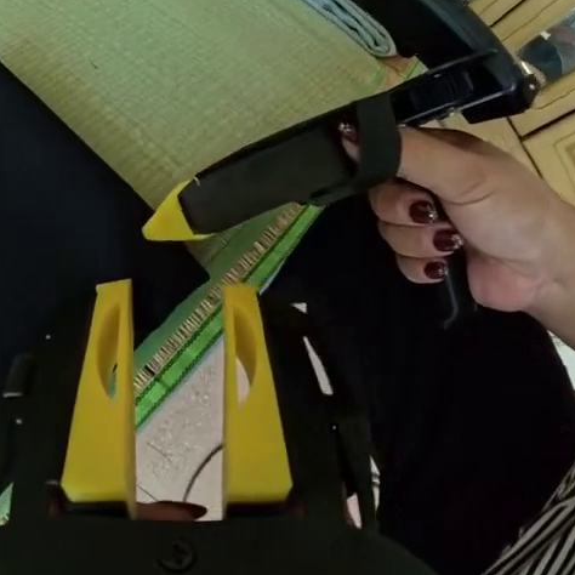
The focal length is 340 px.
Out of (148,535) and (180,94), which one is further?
(180,94)

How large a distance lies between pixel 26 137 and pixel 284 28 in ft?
1.033

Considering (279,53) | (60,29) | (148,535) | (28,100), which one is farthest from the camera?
(279,53)

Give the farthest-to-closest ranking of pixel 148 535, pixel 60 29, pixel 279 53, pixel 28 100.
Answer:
1. pixel 279 53
2. pixel 60 29
3. pixel 28 100
4. pixel 148 535

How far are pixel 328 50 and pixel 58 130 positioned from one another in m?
0.327

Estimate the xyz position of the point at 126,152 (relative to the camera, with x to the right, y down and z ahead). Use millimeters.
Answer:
(-109, -99, 214)

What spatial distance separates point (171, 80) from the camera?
245mm

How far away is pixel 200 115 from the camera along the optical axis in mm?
253

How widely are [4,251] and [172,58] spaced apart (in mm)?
222

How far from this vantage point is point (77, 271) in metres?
0.159

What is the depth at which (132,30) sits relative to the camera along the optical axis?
0.776 ft

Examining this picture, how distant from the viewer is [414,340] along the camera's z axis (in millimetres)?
274

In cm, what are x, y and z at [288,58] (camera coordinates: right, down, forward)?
(1.6, -23.7, 32.1)

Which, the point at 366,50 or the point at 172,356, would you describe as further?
the point at 366,50

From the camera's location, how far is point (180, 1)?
0.271 metres

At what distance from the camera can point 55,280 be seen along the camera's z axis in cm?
15.2

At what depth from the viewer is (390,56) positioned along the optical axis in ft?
1.254

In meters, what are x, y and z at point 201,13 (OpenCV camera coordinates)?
(-0.064, -0.281, 0.280)

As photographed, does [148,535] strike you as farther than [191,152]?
No

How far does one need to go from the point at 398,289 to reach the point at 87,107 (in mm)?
282

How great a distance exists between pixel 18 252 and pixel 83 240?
0.123 feet

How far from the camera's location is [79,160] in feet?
0.552
